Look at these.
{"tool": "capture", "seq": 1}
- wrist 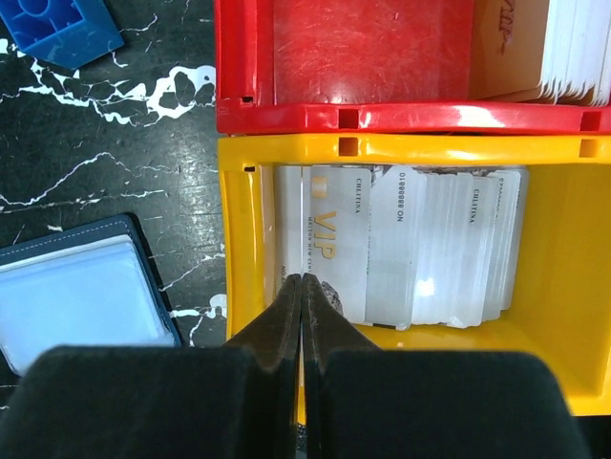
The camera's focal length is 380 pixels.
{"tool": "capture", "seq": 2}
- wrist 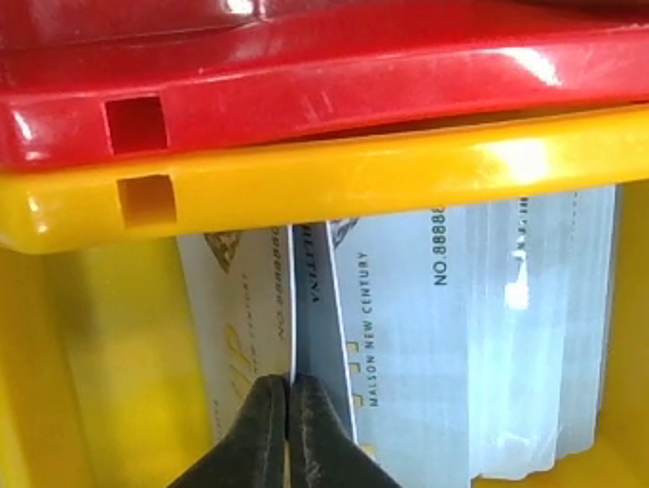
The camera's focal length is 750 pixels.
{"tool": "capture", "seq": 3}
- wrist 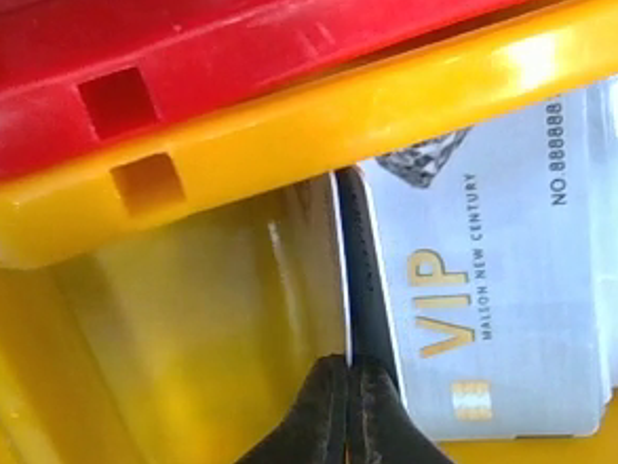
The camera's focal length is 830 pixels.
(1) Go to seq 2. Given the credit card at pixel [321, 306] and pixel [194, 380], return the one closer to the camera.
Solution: The credit card at pixel [321, 306]
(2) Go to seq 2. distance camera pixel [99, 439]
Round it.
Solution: Roughly 7 inches
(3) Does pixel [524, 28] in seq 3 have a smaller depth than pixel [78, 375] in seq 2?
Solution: Yes
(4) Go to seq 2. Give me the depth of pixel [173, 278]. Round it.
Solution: Roughly 7 inches
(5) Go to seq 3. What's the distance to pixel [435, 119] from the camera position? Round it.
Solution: Roughly 4 inches
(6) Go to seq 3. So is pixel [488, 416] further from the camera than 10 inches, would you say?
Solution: No
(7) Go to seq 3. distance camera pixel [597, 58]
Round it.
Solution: Roughly 4 inches
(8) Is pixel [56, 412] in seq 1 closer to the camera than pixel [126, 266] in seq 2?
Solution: Yes
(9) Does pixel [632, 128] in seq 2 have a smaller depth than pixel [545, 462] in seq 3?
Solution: Yes
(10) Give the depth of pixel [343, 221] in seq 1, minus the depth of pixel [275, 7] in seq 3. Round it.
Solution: 4 inches
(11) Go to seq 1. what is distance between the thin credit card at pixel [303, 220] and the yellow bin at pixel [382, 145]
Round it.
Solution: Roughly 3 inches
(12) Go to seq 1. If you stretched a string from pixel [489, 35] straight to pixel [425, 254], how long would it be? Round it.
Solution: Roughly 4 inches
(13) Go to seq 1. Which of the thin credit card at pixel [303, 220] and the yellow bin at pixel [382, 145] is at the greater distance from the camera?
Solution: The thin credit card
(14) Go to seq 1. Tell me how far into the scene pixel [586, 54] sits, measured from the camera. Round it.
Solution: Roughly 6 inches
